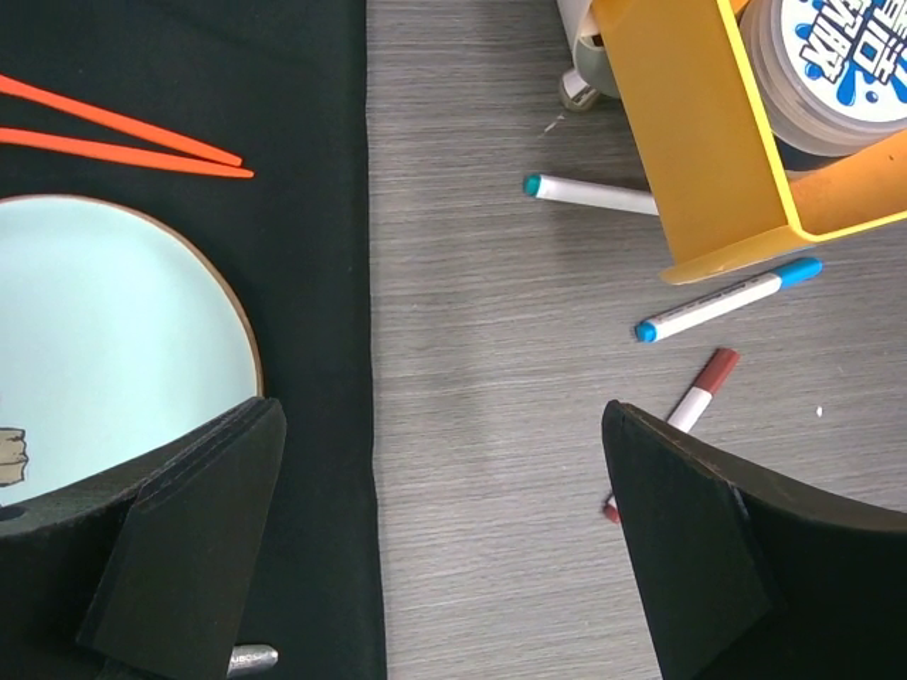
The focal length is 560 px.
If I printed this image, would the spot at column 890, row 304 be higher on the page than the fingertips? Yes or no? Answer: yes
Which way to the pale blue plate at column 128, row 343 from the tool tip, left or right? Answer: left
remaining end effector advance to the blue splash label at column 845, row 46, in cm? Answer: about 9.2 cm
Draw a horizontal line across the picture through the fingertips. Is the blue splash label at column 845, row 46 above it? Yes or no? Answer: yes
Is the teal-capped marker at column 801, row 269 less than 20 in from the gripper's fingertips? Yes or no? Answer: yes
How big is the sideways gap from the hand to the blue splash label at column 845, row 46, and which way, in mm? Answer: 121 mm right
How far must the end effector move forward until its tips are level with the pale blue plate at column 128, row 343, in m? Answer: about 0.101 m
